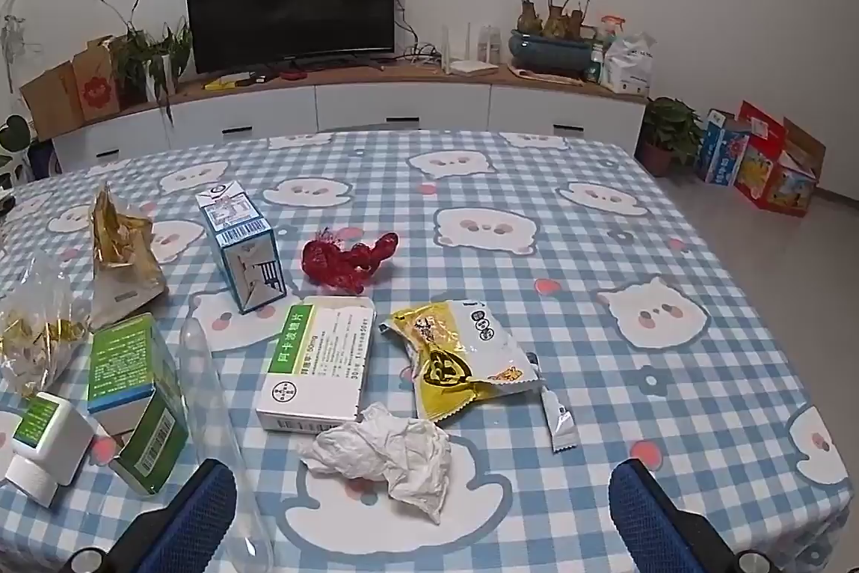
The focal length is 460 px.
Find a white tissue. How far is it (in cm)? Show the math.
Location: (406, 452)
Edges: (331, 429), (449, 479)
Apparent size = sqrt((449 - 331)^2 + (479 - 429)^2) = 128 px
Actual size ≈ 6.8 cm
Distance from the camera = focal length * actual size / apparent size = 460 * 6.8 / 128 = 24.4 cm
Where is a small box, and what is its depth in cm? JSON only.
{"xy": [310, 388], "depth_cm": 26.8}
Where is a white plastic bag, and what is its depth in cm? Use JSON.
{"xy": [626, 71], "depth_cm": 128.3}
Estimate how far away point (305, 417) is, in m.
0.257
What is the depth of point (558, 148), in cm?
60.7
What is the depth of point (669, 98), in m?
1.502
